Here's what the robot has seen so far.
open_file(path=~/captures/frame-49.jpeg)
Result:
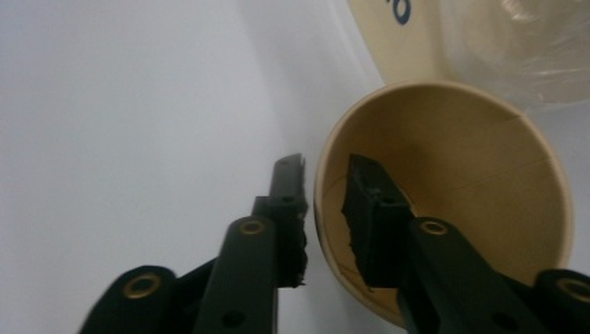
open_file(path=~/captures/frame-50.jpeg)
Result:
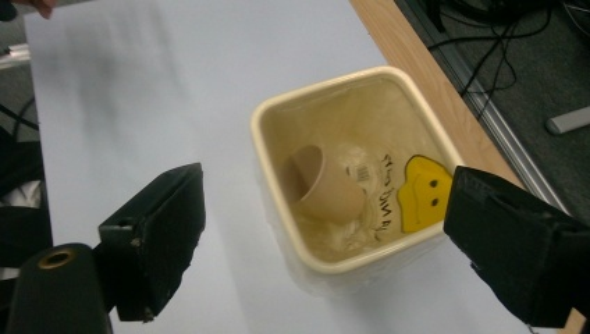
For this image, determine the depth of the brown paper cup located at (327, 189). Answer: 30.3 cm
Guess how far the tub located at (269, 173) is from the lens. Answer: 24.0 cm
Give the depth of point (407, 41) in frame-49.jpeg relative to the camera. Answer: 14.7 cm
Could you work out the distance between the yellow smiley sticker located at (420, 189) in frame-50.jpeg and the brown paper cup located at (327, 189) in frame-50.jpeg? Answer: 9.1 cm
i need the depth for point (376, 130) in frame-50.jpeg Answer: 34.8 cm
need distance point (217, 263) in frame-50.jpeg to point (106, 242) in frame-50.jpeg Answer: 30.9 cm
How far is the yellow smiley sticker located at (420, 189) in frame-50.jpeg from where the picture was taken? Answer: 29.7 cm
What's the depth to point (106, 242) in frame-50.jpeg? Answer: 6.1 cm
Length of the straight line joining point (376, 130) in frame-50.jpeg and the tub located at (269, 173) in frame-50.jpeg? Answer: 16.4 cm
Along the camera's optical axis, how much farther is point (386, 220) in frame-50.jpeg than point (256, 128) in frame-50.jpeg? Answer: 8.1 cm
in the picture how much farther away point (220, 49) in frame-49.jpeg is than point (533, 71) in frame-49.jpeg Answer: 8.8 cm
